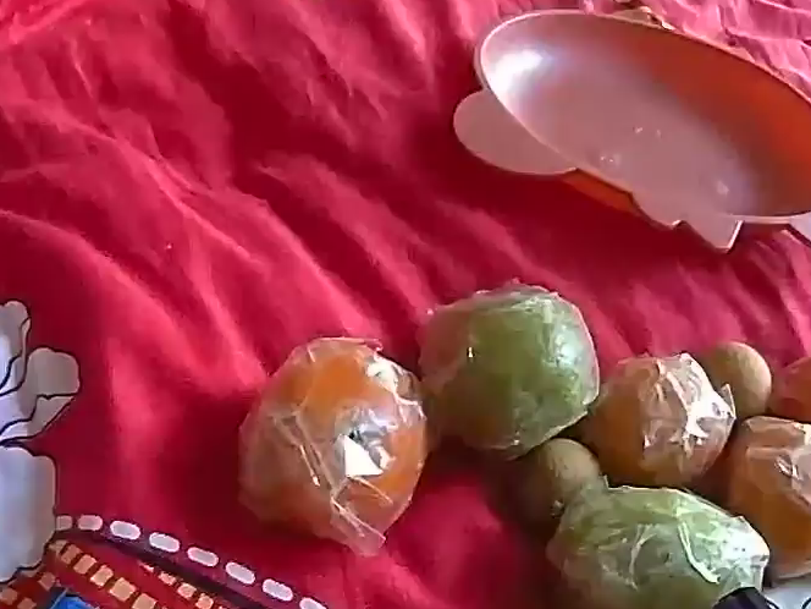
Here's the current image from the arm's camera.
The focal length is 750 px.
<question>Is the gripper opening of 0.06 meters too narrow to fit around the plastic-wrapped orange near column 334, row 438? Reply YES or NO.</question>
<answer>NO</answer>
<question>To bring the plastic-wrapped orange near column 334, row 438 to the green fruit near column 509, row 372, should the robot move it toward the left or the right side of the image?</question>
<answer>right</answer>
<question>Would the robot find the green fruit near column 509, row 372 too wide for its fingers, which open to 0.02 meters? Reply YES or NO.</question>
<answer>YES</answer>
